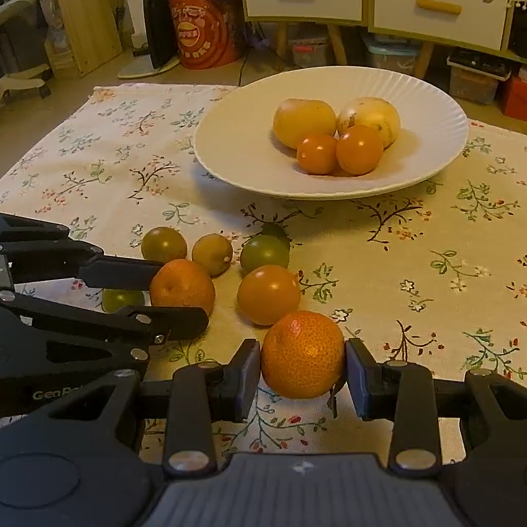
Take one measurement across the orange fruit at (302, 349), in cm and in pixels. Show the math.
True span: about 3.2 cm
Endpoints: (302, 310), (302, 398)
Span in pixels = 398 - 310 = 88 px
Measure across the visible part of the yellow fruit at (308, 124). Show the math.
True span: about 4.9 cm
Endpoints: (273, 124), (336, 124)
Span in pixels = 336 - 273 = 63 px
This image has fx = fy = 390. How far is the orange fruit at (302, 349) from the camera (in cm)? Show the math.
Depth = focal length * true span / span in pixels = 390 * 3.2 / 88 = 14.2 cm
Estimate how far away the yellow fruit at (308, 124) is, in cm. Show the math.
Depth = focal length * true span / span in pixels = 390 * 4.9 / 63 = 30.3 cm
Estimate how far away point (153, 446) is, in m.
0.169
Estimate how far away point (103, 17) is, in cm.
137.4
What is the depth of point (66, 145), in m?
0.360
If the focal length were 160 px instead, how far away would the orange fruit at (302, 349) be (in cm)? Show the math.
Depth = focal length * true span / span in pixels = 160 * 3.2 / 88 = 5.8 cm
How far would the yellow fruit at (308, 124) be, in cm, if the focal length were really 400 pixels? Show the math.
Depth = focal length * true span / span in pixels = 400 * 4.9 / 63 = 31.1 cm
